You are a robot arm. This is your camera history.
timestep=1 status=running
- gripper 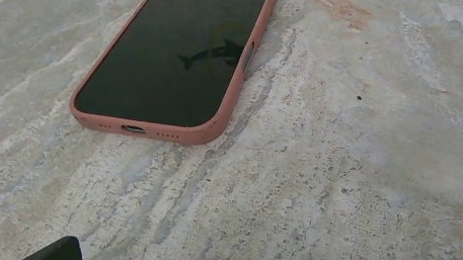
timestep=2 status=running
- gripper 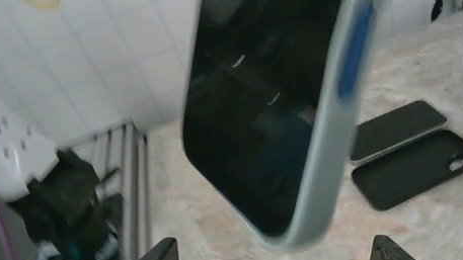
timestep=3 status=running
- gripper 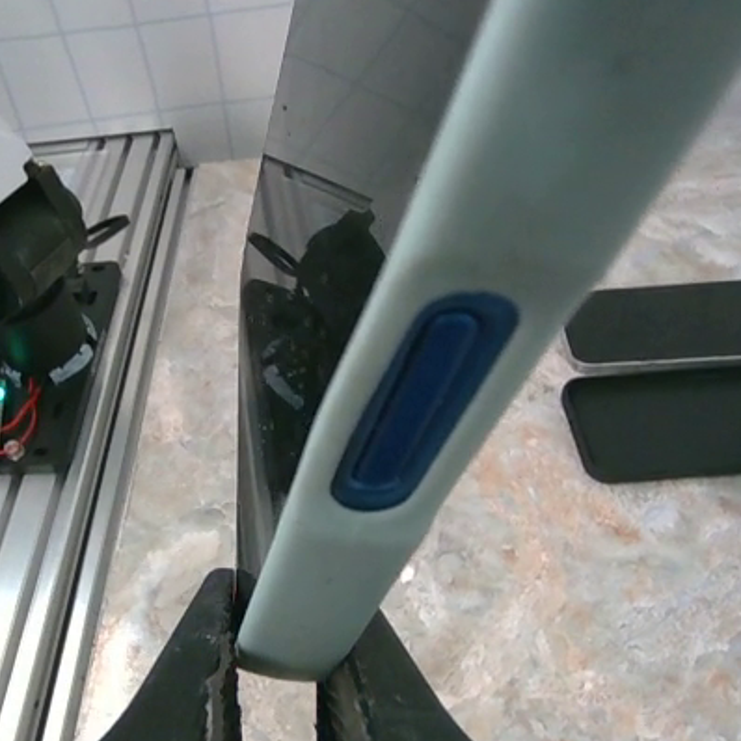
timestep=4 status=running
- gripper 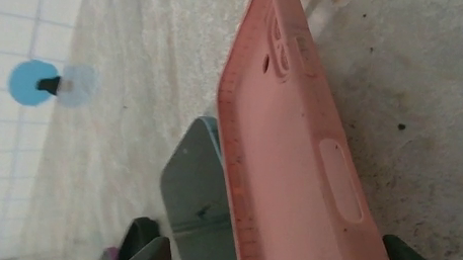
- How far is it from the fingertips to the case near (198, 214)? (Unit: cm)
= 11.5
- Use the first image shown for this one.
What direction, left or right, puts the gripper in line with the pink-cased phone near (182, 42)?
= left
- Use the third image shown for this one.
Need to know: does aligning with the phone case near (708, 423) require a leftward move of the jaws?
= no
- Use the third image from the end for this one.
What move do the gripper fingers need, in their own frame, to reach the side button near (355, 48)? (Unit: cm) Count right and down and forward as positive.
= (1.6, -4.9, 1.0)
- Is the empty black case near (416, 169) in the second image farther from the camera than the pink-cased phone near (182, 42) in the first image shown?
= yes
